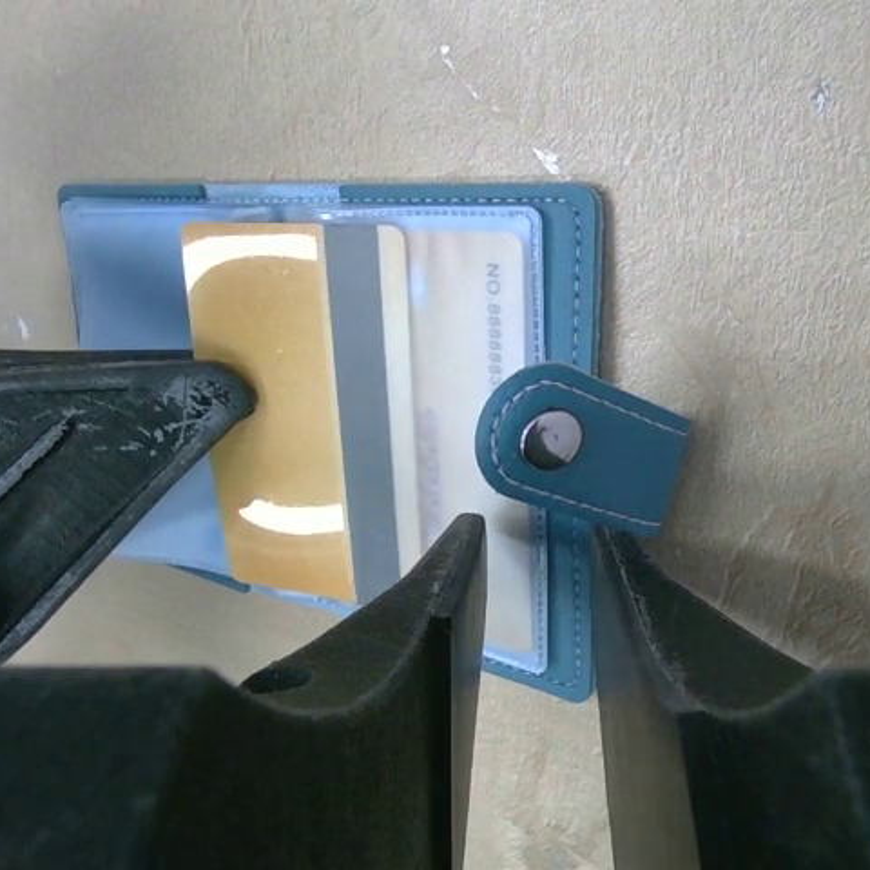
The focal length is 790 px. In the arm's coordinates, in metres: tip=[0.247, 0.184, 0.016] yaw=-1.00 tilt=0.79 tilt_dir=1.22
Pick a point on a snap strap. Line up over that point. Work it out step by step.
Snap strap: pixel (586, 444)
Where the gripper would land: (545, 522)
Gap right in the image ≈ 0.018 m
Gap up in the image ≈ 0.023 m
Image right, in the arm's axes = (cos(yaw), sin(yaw)) = (cos(-1.00), sin(-1.00)) = (0.540, -0.841)
Image up, in the arm's axes = (-sin(yaw), cos(yaw)) = (0.841, 0.540)
Move = gap right × image right + gap up × image up = 0.018 × (0.540, -0.841) + 0.023 × (0.841, 0.540) = (0.029, -0.003) m
Target = tip + move = (0.247, 0.184) + (0.029, -0.003) = (0.276, 0.181) m
Length of the move = √(0.029² + (-0.003)²) = 0.029 m
Already lined up (within 0.02 m)? 0.029 ≥ 0.02, so no
